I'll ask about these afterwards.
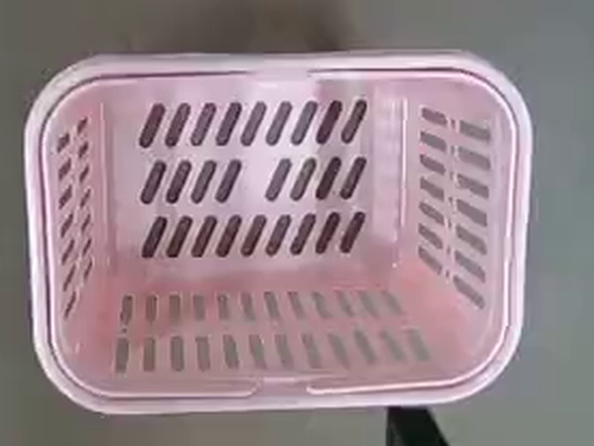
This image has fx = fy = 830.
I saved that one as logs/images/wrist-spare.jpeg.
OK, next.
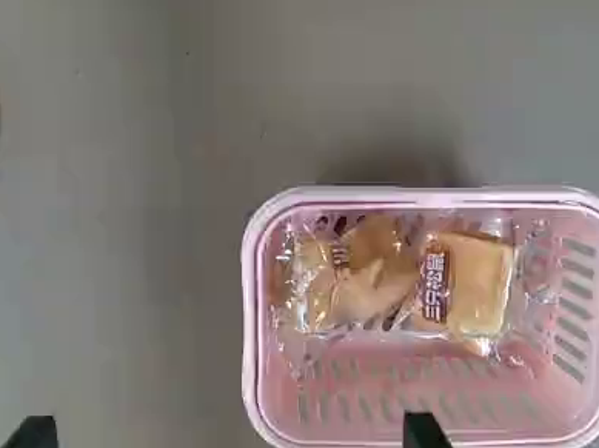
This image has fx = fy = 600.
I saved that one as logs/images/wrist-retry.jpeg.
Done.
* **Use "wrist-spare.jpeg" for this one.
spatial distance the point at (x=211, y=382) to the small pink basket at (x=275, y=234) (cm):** 15.7
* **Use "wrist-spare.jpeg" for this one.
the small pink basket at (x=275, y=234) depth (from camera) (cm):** 61.8
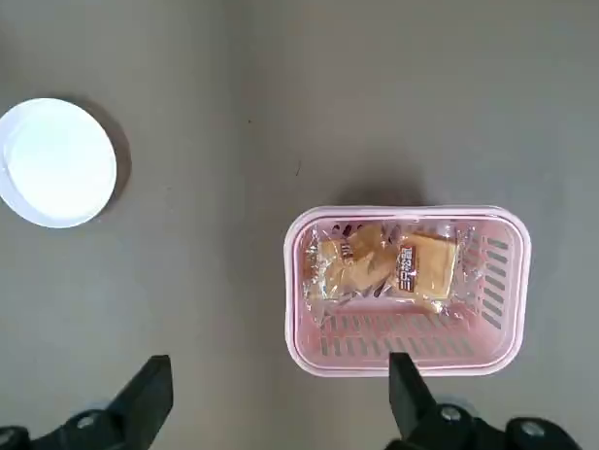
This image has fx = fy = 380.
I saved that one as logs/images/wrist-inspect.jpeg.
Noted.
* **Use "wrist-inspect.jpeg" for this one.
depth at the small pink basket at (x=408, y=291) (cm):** 46.8
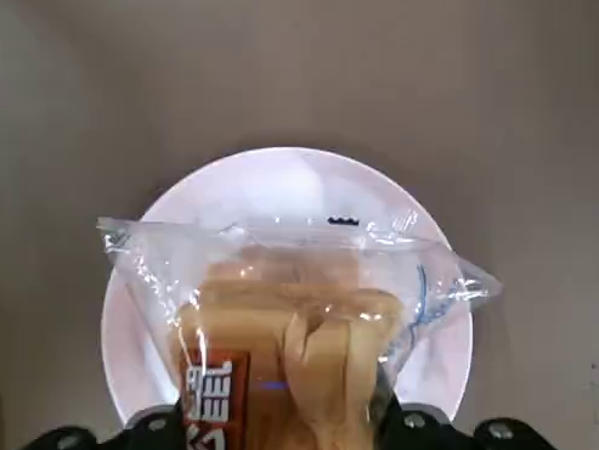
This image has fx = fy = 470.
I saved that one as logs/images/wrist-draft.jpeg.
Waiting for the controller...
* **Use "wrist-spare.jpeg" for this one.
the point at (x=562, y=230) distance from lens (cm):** 64.9
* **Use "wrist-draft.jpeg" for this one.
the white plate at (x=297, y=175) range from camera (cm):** 24.6
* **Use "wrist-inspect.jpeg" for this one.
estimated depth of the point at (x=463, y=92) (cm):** 53.2
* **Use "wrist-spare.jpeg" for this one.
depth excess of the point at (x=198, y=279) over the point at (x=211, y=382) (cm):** 12.6
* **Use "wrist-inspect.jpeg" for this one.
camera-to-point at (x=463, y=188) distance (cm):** 55.3
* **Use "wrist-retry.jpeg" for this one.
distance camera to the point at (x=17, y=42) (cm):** 53.0
